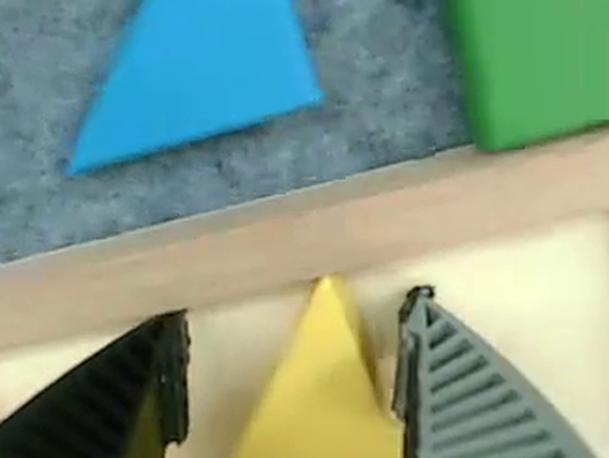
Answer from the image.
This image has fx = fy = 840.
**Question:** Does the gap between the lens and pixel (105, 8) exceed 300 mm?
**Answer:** no

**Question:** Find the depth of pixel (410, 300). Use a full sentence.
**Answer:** The depth at pixel (410, 300) is 120 mm.

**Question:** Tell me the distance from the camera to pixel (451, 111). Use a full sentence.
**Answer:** Pixel (451, 111) sits 114 mm from the camera.

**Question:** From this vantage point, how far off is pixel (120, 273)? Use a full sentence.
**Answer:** The estimated depth of pixel (120, 273) from the camera is 113 mm.

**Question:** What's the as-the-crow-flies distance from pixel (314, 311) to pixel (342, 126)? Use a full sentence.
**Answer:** The distance separating pixel (314, 311) and pixel (342, 126) is roughly 25 mm.

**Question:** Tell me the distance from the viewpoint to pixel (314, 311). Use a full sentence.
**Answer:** Looking through the camera, pixel (314, 311) is about 113 mm away.

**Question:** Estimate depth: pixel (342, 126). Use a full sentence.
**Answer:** Measured from the camera, pixel (342, 126) is 114 mm away.

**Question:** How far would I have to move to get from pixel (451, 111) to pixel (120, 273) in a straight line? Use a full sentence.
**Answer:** The direct distance between pixel (451, 111) and pixel (120, 273) works out to 49 mm.

